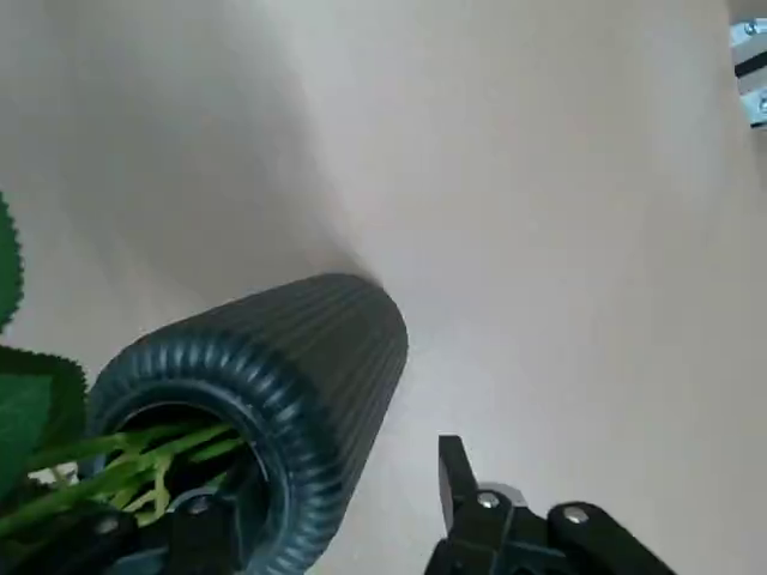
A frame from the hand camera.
Find the ribbed black vase and give the pixel.
(x=257, y=394)
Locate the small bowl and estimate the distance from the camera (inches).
I can't spot any small bowl.
